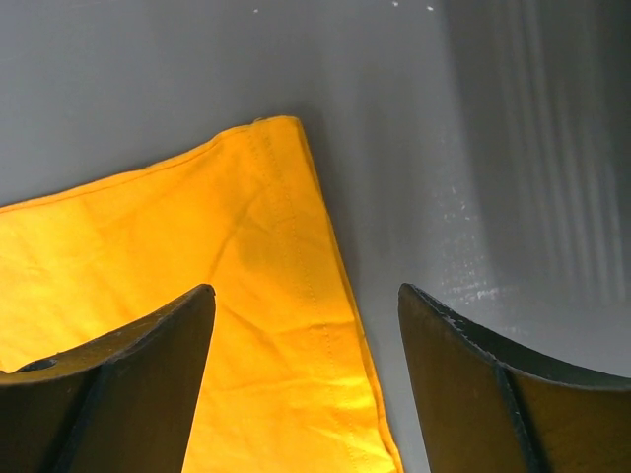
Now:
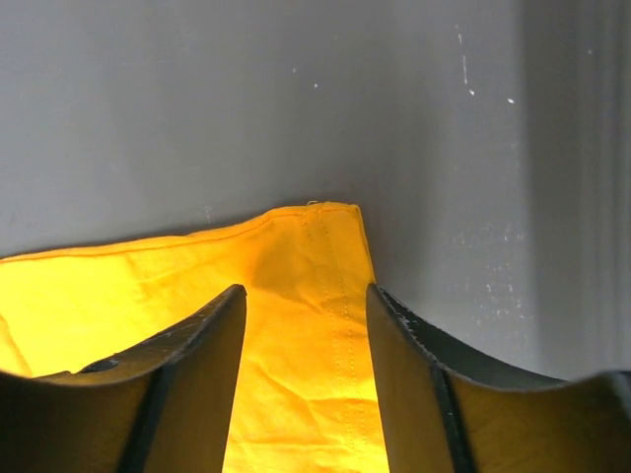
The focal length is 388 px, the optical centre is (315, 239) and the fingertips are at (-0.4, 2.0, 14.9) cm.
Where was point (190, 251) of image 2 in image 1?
[146, 184]
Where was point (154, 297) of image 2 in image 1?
[112, 242]
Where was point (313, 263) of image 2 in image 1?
[262, 182]
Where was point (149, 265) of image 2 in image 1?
[105, 206]
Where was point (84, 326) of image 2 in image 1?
[43, 285]
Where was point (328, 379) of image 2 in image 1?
[290, 306]
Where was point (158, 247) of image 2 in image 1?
[114, 185]
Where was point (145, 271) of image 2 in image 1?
[102, 213]
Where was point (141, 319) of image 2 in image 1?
[101, 269]
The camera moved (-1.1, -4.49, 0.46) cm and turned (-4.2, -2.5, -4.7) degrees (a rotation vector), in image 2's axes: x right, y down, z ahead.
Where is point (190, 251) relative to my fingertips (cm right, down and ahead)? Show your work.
Match in image 1: (146, 184)
Lens distortion: small
With the camera's turn undone = (146, 184) rotated by (4.2, 2.5, 4.7) degrees = (170, 143)
Disparity in y = 143 − 251 = -108 px
Pixels from centre = 143 − 239 = -96 px
Depth = (focal length × move down − pixels from centre × move ahead) / disparity = (388 × (-4.49) − (-96) × 0.46) / (-108) = (-1742.12 − (-44.16)) / (-108) = -1697.96 / (-108) = 15.7 cm
Right of the camera = (x − centre x) × depth / focal length = (190 − 315) × 15.7 / 388 = -5.1 cm
Down from the camera = (y − centre y) × depth / focal length = (251 − 239) × 15.7 / 388 = 0.5 cm
Offset = (right, down, depth) − fingertips = (-5.1, 0.5, 15.7) − (-0.4, 2.0, 14.9) = (-4.7, -1.5, 0.8) cm
Would the fingertips close on that exact spot? no
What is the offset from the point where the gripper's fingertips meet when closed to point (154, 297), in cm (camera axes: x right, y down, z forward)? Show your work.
Match in image 1: (112, 242)
Lens distortion: small
With the camera's turn undone = (112, 242) rotated by (4.2, 2.5, 4.7) degrees = (134, 198)
Disparity in y = 198 − 297 = -99 px
Pixels from centre = 198 − 239 = -41 px
Depth = (focal length × move down − pixels from centre × move ahead) / disparity = (388 × (-4.49) − (-41) × 0.46) / (-99) = (-1742.12 − (-18.86)) / (-99) = -1723.26 / (-99) = 17.4 cm
Right of the camera = (x − centre x) × depth / focal length = (154 − 315) × 17.4 / 388 = -7.2 cm
Down from the camera = (y − centre y) × depth / focal length = (297 − 239) × 17.4 / 388 = 2.6 cm
Offset = (right, down, depth) − fingertips = (-7.2, 2.6, 17.4) − (-0.4, 2.0, 14.9) = (-6.8, 0.6, 2.5) cm
Would the fingertips close on that exact spot? no
